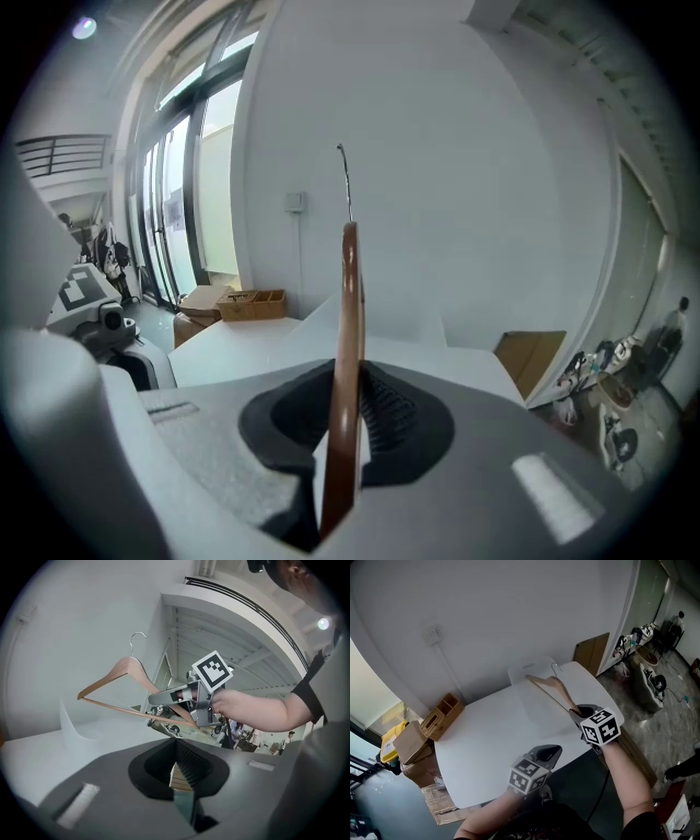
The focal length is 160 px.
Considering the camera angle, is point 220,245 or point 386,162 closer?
point 386,162

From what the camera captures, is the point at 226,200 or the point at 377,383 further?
the point at 226,200

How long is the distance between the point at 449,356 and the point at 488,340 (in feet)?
1.248

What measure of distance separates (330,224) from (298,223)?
139 millimetres

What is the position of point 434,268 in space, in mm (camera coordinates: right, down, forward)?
(344, -43, 631)

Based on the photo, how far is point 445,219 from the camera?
56.3cm

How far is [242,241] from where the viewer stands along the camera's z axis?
739 mm

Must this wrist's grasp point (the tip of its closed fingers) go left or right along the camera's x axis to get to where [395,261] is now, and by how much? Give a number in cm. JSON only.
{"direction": "right", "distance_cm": 18.9}

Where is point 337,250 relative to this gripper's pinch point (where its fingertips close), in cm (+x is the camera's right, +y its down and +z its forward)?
(-4.7, -17.5, 57.7)

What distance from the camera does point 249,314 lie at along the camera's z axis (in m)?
0.670

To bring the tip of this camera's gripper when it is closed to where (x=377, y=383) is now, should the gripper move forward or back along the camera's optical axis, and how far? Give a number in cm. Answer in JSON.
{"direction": "back", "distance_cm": 2.5}

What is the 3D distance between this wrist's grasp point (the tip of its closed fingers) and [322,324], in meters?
0.633

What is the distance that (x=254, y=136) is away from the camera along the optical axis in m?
0.567

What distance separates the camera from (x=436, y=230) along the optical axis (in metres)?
0.582

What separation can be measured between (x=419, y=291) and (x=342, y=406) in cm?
66.1

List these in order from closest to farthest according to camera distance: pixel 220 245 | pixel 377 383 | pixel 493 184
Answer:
1. pixel 377 383
2. pixel 493 184
3. pixel 220 245

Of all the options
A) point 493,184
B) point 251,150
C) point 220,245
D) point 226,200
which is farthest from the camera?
point 220,245

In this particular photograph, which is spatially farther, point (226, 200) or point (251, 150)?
point (226, 200)

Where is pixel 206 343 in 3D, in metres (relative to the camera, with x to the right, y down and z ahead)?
(-0.570, 0.255, 0.512)

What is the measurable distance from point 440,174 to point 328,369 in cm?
70.7

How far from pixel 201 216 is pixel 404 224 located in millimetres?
1740

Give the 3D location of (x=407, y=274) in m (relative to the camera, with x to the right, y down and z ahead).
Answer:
(0.235, -0.021, 0.659)

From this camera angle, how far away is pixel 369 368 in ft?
0.302

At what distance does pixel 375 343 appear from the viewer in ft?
1.981

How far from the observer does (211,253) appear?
50.81 inches

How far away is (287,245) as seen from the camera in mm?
721

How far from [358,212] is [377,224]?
0.086m
